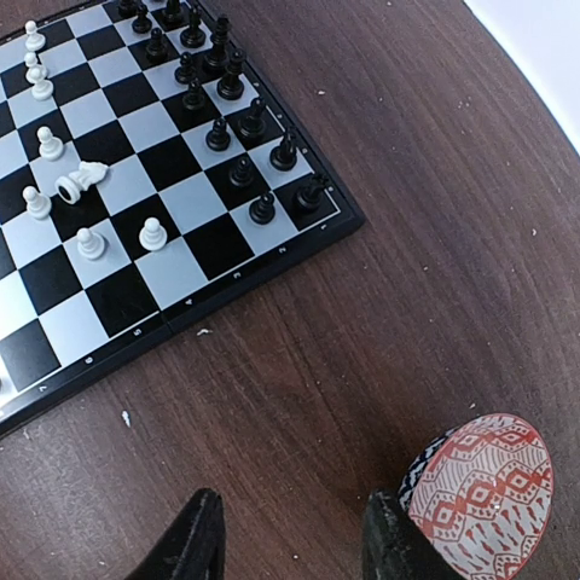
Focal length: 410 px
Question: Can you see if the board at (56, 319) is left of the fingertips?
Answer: Yes

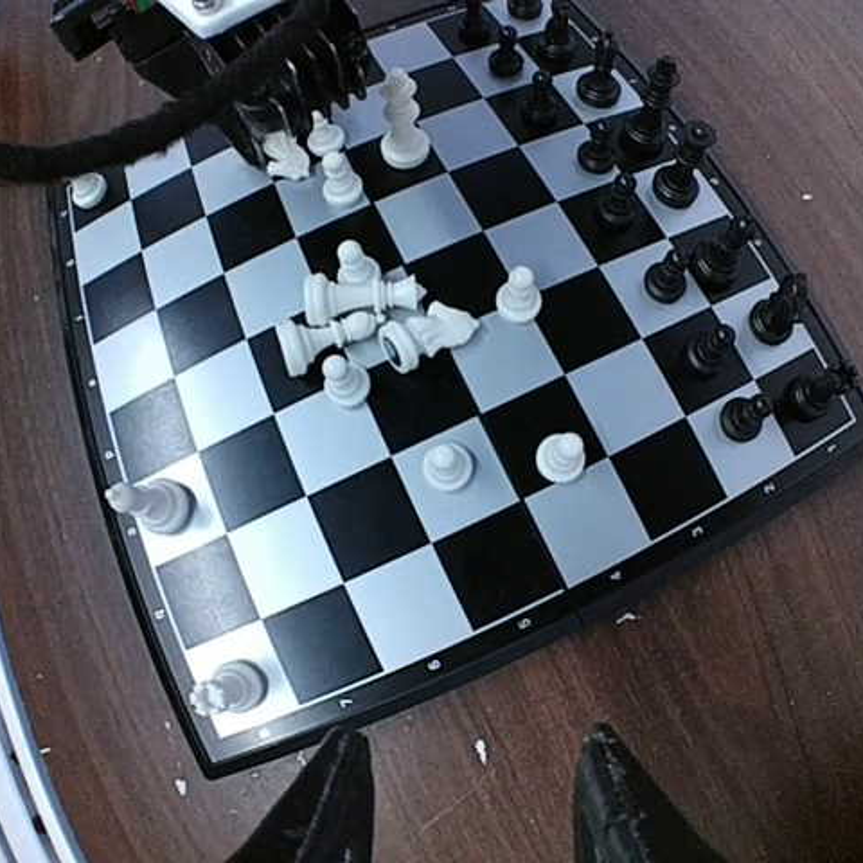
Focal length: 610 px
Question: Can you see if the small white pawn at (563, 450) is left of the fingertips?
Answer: No

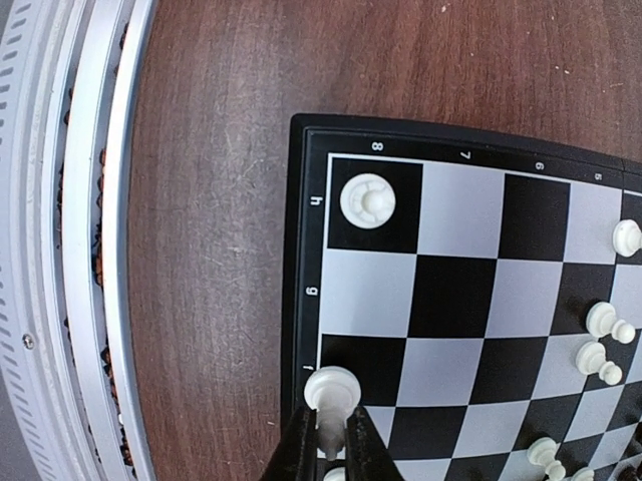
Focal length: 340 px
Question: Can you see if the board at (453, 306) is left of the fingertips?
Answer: No

